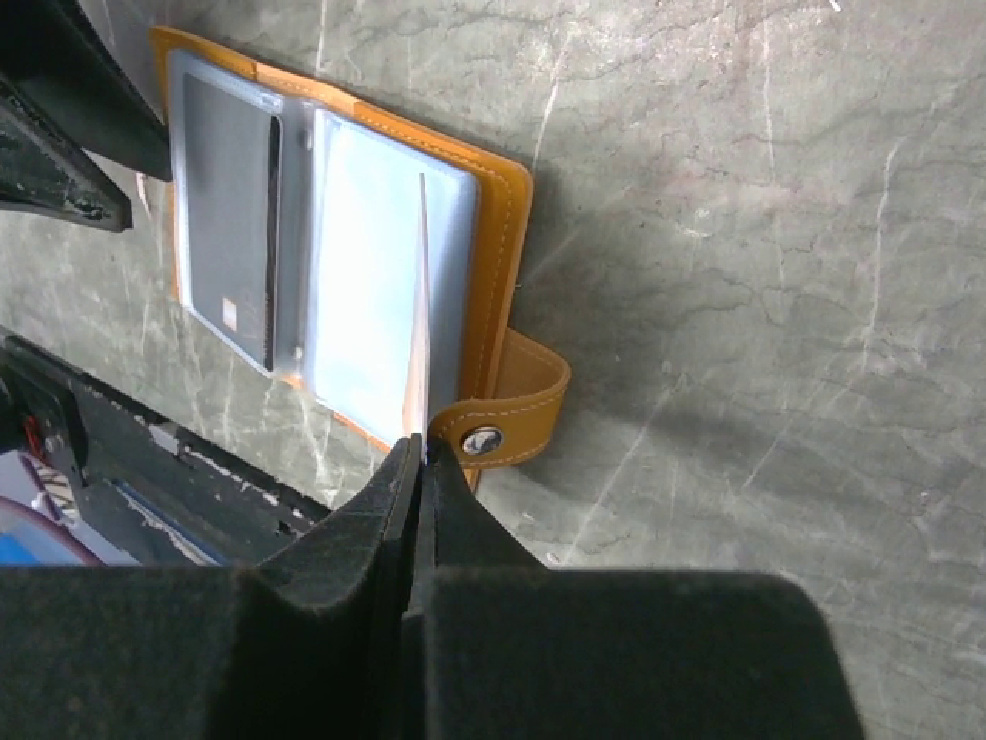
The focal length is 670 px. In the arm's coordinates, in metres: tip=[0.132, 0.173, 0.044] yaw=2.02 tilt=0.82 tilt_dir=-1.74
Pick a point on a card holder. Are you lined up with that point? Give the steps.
Card holder: pixel (509, 378)
Where the gripper would land if lowered vertically: (505, 404)
Gap right in the picture ≈ -0.001 m
Gap up in the picture ≈ 0.007 m
Picture right, in the arm's axes = (cos(yaw), sin(yaw)) = (cos(2.02), sin(2.02)) = (-0.434, 0.901)
Picture up, in the arm's axes = (-sin(yaw), cos(yaw)) = (-0.901, -0.434)
Move = gap right × picture right + gap up × picture up = -0.001 × (-0.434, 0.901) + 0.007 × (-0.901, -0.434) = (-0.006, -0.004) m
New position = tip + move = (0.132, 0.173) + (-0.006, -0.004) = (0.126, 0.169) m
Length of the move = √((-0.006)² + (-0.004)²) = 0.007 m
Lined up (within 0.02 m)? 0.007 < 0.02, so yes
